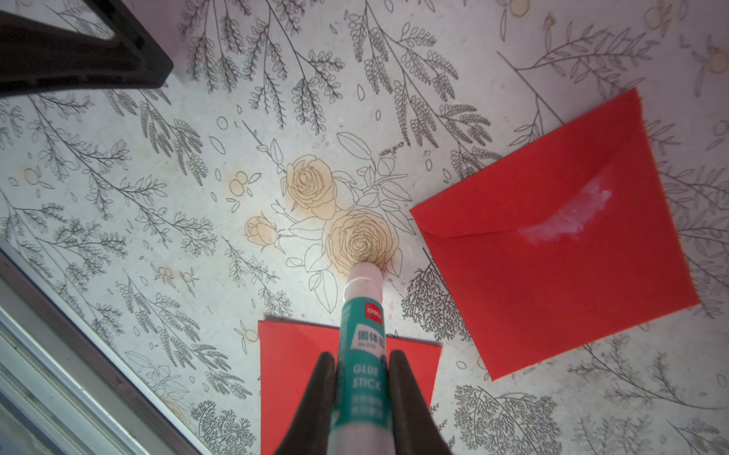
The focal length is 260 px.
A curtain is raised over the photo from its bottom edge. Which of the glue stick at [360, 430] or the red envelope at [550, 237] gets covered first? the glue stick
If this photo were mirrored horizontally, would the label at [363, 394] appear to the right or left of the red envelope at [550, 237]? right
If the robot clears objects from left to right in the image, which does it pick first, the red envelope at [550, 237] or the label at [363, 394]? the label
First claim: the red envelope at [550, 237] is not nearer the camera than the label at [363, 394]. Second claim: the label at [363, 394] is not nearer the camera than the red envelope at [550, 237]. Which is mistaken, the second claim or the first claim? the second claim
If a sensor reports each object's distance from the lens in meters, which reading would be higher, the glue stick at [360, 430] or the red envelope at [550, 237]? the red envelope
